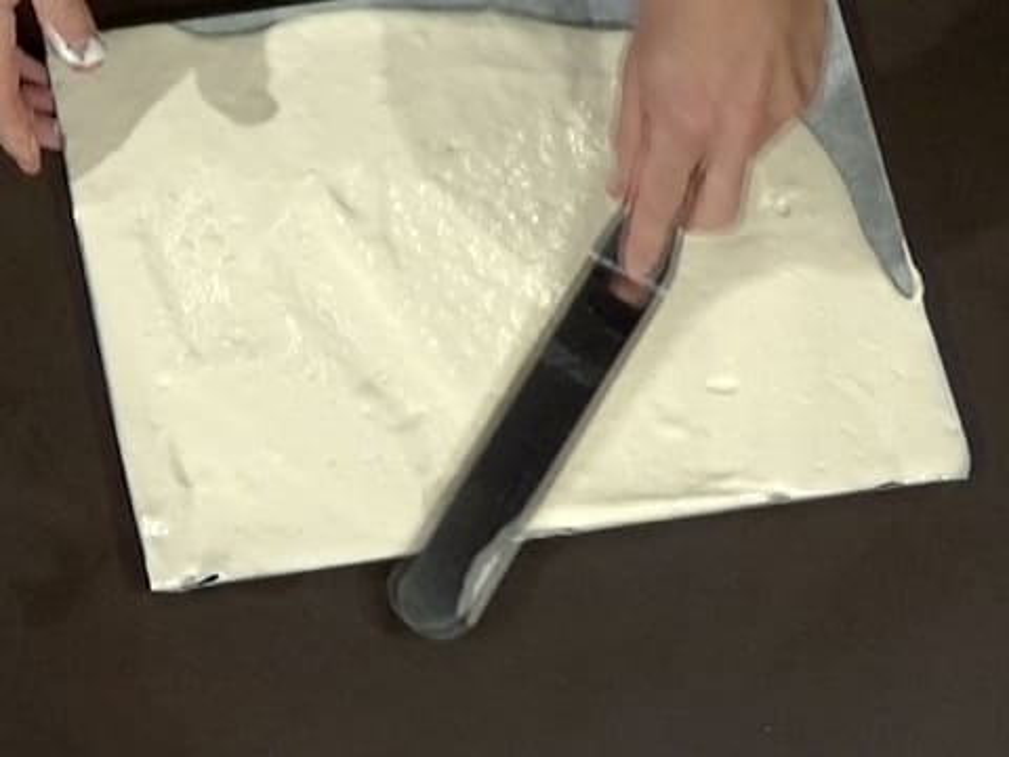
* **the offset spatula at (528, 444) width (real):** 0.1 ft
